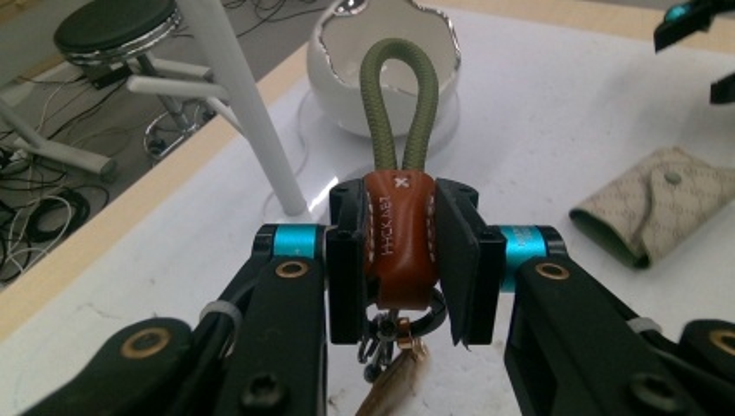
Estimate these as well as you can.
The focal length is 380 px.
From the lens, the spot at 182,316 is about 0.284m away.
The z-distance from the camera to the spot at 52,58 is 1.906m.
In terms of distance to the camera, between the spot at 200,30 and the spot at 617,73 the larger belongs to the spot at 617,73.
Measured from the camera, the farther of the spot at 200,201 and the spot at 68,155 is the spot at 68,155.
Looking through the camera, the spot at 368,160 is about 0.341m away.
A string stretched from the spot at 68,155 to the spot at 200,30 would measure 1.524m.
distance from the spot at 617,73 to the spot at 368,160 is roughly 0.293m
